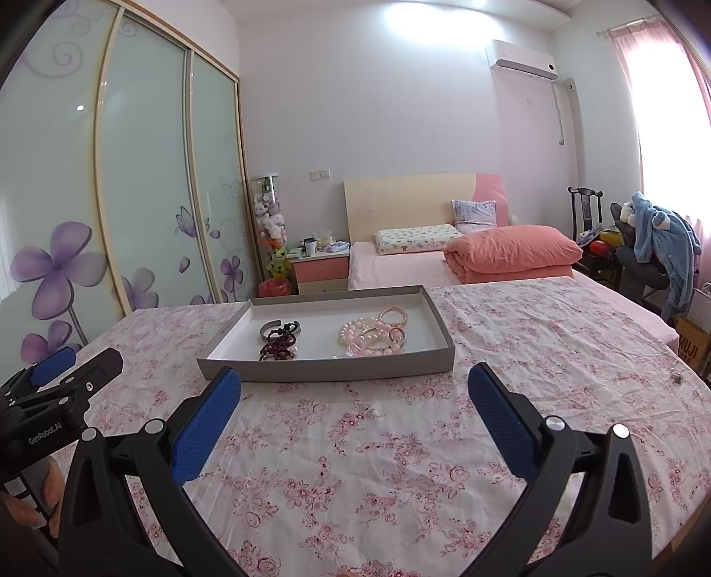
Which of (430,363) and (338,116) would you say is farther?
(338,116)

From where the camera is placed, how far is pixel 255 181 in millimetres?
2110

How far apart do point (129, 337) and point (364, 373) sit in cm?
53.2

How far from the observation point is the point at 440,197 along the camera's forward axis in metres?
2.194

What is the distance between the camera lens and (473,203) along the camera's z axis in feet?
6.929

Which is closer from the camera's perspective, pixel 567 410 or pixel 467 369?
pixel 567 410

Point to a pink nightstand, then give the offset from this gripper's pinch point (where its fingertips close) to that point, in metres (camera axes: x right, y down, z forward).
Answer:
(322, 270), offset (-0.254, -0.173, 2.016)

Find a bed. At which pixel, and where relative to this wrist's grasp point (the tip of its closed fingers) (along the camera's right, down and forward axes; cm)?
(400, 266), offset (27.6, -16.7, 152.9)

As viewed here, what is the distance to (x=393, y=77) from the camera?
189.6 cm

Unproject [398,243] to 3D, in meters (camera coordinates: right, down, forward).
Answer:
(0.310, -0.315, 1.911)

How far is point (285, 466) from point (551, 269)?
1.422 meters

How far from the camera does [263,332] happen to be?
1.408 ft

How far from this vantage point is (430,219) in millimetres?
2249

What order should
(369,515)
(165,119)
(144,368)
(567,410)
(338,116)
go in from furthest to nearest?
(338,116), (165,119), (144,368), (567,410), (369,515)

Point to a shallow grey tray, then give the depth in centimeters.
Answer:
(329,369), 29.6 centimeters

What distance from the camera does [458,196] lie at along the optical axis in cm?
218.2

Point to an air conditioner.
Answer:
(521, 60)

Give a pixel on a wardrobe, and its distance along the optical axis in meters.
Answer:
(142, 177), 0.978 meters

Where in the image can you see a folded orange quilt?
(515, 250)

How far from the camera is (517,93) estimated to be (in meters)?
1.855

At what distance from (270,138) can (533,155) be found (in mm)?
2536

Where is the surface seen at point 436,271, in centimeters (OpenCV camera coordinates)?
(46.6, -9.4, 152.3)

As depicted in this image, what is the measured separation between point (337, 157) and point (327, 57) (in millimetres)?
1035
